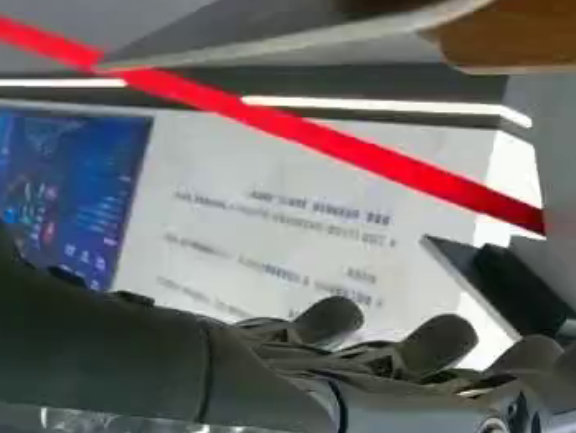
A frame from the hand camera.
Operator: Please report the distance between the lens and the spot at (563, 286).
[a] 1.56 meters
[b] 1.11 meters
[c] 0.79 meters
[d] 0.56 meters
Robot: b
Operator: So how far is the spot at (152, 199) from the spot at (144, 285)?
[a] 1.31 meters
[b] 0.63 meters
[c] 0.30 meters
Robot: b
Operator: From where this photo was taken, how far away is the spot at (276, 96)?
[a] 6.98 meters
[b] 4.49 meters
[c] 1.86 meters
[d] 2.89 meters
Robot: b
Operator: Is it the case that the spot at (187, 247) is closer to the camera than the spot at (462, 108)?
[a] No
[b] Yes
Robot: a
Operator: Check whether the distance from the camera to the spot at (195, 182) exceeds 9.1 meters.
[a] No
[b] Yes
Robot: a
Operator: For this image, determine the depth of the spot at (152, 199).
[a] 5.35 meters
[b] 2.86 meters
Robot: a
